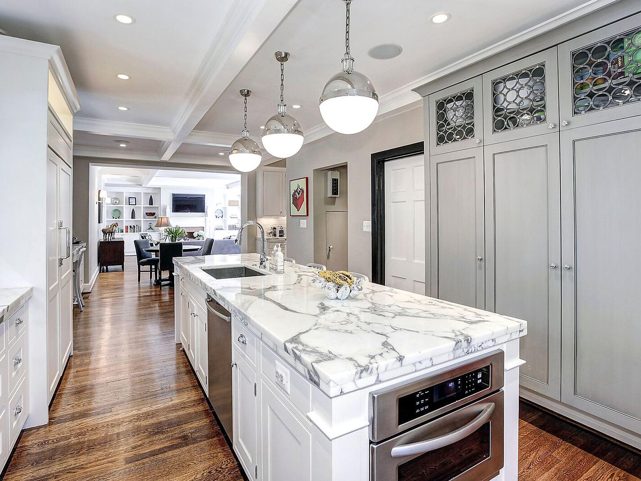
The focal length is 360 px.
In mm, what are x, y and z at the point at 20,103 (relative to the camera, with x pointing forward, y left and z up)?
(2084, 1722, 785)

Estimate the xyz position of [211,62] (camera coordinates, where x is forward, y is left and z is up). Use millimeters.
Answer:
(2678, 801, 1308)

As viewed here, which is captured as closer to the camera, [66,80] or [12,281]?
[12,281]

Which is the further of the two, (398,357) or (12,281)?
(12,281)

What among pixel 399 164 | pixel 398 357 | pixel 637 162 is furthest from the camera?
pixel 399 164

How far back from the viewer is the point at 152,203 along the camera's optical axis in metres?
12.8

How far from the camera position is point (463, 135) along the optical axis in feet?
9.04

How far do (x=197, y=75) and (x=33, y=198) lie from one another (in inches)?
63.2

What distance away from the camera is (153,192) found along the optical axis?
1288 cm

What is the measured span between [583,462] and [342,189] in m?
4.30

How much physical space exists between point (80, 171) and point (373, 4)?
6402 millimetres

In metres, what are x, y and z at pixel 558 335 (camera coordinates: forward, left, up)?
(2.21, -1.45, -0.58)

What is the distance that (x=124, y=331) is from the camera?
13.8 feet

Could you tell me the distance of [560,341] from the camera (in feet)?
7.22

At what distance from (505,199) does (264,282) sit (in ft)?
5.62

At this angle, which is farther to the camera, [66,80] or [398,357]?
[66,80]

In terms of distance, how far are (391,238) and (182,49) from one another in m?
2.68

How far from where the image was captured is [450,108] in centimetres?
287

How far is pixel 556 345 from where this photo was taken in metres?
2.22

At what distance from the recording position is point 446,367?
3.95 ft

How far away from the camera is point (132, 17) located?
7.22 feet

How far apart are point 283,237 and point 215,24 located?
5453 millimetres

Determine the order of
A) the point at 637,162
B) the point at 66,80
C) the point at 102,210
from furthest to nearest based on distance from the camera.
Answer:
the point at 102,210
the point at 66,80
the point at 637,162
